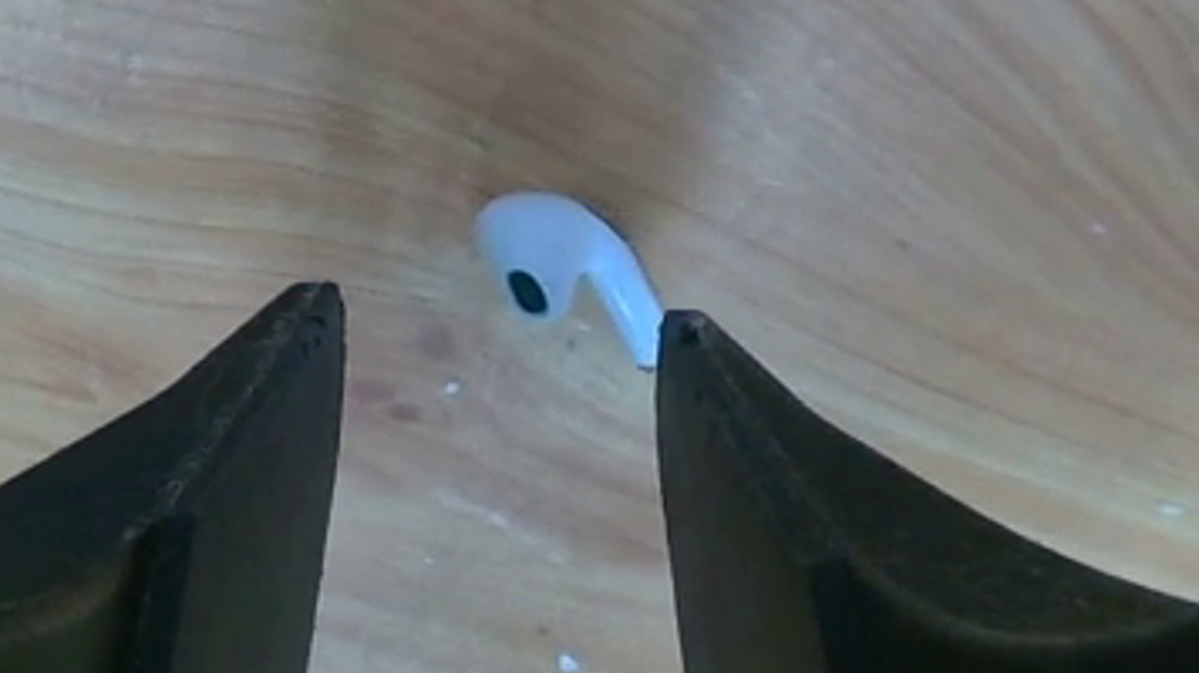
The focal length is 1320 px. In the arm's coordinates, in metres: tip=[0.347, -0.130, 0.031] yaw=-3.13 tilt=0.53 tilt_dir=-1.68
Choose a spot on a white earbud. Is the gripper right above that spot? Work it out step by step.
White earbud: pixel (547, 243)
Spot straight below the gripper: (482, 270)
Offset right in the picture ≈ 0.008 m
Offset up in the picture ≈ 0.004 m
Picture right, in the arm's axes = (cos(yaw), sin(yaw)) = (cos(-3.13), sin(-3.13)) = (-1.000, -0.012)
Picture up, in the arm's axes = (-sin(yaw), cos(yaw)) = (0.012, -1.000)
Move = offset right × picture right + offset up × picture up = 0.008 × (-1.000, -0.012) + 0.004 × (0.012, -1.000) = (-0.008, -0.004) m
Target = tip + move = (0.347, -0.130) + (-0.008, -0.004) = (0.339, -0.134) m
Distance to move = √((-0.008)² + (-0.004)²) = 0.009 m
Lined up (within 0.02 m)? 0.009 < 0.02, so yes
